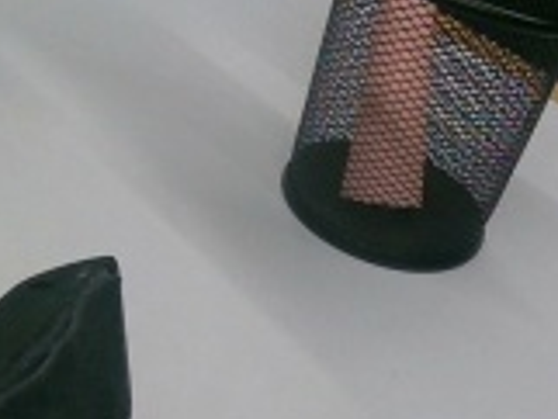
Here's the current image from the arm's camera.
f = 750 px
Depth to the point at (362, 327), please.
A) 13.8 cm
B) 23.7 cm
B)
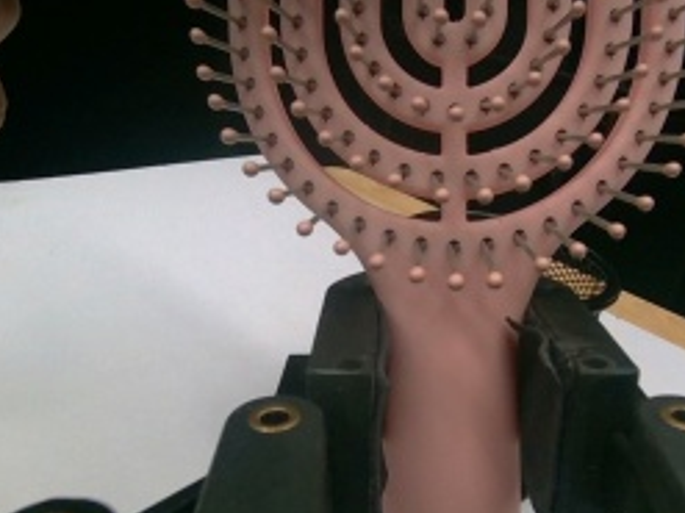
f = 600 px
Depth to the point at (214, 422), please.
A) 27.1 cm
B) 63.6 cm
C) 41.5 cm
A)
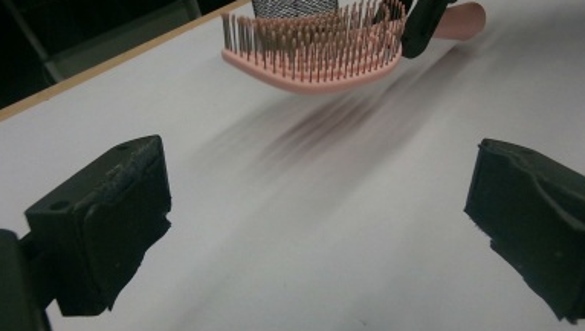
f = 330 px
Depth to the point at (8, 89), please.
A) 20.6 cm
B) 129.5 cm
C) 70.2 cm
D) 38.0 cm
B)
